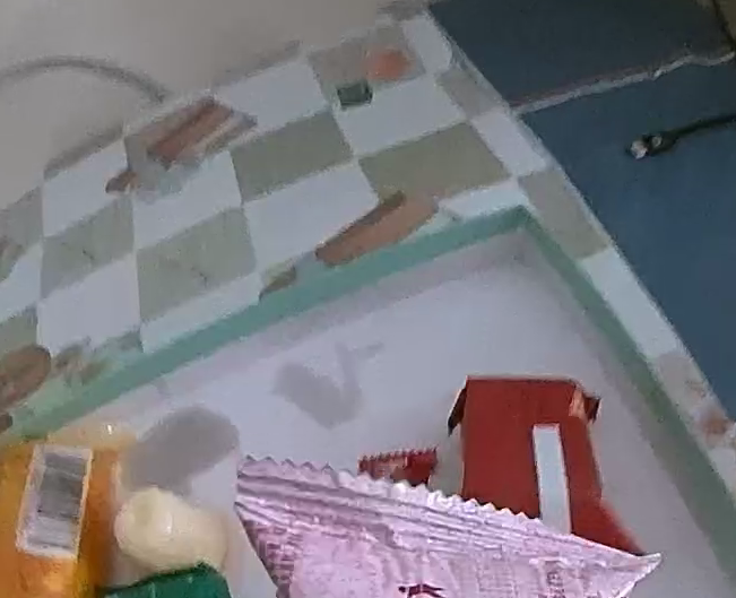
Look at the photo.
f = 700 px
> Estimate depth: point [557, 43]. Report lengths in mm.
432
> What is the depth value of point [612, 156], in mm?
347
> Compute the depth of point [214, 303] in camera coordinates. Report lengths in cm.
34
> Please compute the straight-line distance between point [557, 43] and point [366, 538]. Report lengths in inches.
16
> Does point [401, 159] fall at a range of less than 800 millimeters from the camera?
Yes.
